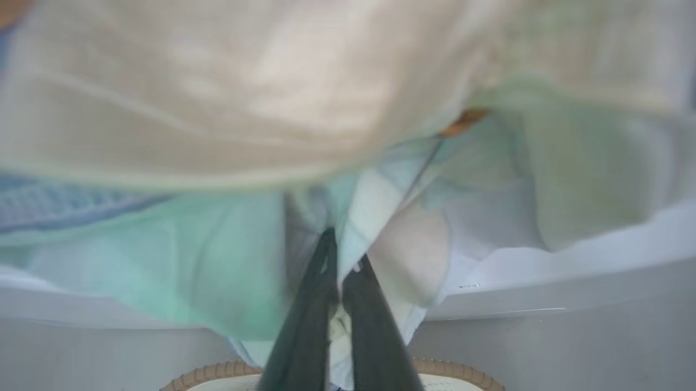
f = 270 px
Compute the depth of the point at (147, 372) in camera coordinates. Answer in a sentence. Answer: From the viewpoint of this photo, the point at (147, 372) is 28.2cm away.
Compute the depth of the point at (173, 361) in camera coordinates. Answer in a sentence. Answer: From the viewpoint of this photo, the point at (173, 361) is 28.4cm away.
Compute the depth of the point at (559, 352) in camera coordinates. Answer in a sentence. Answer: From the viewpoint of this photo, the point at (559, 352) is 30.0cm away.
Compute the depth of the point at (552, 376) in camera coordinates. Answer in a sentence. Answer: From the viewpoint of this photo, the point at (552, 376) is 28.8cm away.
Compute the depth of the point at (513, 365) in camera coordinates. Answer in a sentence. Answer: From the viewpoint of this photo, the point at (513, 365) is 29.4cm away.
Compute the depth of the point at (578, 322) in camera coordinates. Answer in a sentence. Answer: From the viewpoint of this photo, the point at (578, 322) is 31.7cm away.
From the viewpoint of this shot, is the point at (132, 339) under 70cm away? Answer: Yes
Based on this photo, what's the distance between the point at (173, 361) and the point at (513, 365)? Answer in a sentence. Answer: The point at (173, 361) and the point at (513, 365) sit about 38.2cm from each other.
